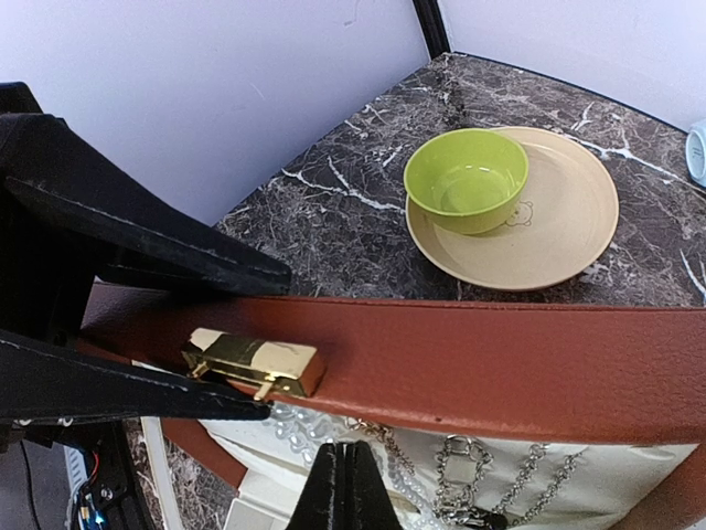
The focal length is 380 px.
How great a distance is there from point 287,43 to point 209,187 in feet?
0.782

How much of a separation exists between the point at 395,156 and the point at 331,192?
0.090m

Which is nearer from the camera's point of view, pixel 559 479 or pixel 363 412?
pixel 363 412

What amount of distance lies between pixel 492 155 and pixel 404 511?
1.022 feet

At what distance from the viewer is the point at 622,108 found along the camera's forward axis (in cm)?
34.8

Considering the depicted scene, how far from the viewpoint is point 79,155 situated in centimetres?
6.9

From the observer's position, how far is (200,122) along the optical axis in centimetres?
46.6

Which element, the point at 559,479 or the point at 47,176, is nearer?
the point at 47,176

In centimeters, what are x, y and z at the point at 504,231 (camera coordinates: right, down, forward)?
(14.5, -3.1, 31.8)

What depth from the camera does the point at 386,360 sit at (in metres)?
0.066

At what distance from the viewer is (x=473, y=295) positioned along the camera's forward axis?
0.304 metres

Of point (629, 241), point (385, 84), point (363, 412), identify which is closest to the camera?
point (363, 412)

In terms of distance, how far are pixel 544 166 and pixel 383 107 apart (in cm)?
26.3

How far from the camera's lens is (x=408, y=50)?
1.907 ft

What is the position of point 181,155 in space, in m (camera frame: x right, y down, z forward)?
(-0.223, -0.153, 0.476)

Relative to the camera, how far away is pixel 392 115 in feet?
1.627

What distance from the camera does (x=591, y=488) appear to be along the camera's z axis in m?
0.088
